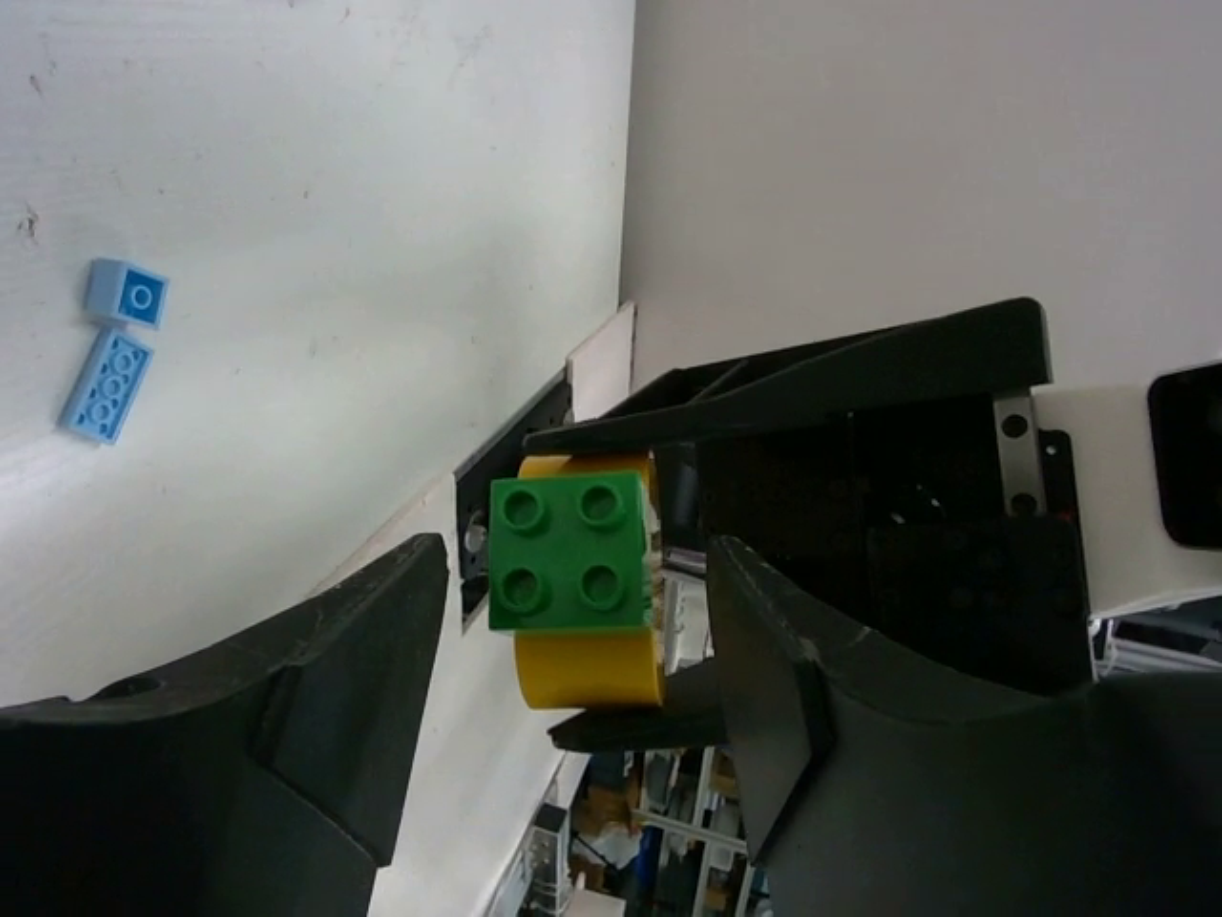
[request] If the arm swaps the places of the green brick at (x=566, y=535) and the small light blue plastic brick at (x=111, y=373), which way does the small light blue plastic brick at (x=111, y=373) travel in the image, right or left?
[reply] Right.
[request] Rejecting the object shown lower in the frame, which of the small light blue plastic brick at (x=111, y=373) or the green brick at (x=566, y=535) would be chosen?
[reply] The small light blue plastic brick.
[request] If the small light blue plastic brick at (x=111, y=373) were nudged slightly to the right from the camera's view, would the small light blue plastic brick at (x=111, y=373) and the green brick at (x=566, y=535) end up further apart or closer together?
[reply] Closer together.
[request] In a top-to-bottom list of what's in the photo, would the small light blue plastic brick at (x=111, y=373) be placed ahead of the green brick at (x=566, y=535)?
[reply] Yes.
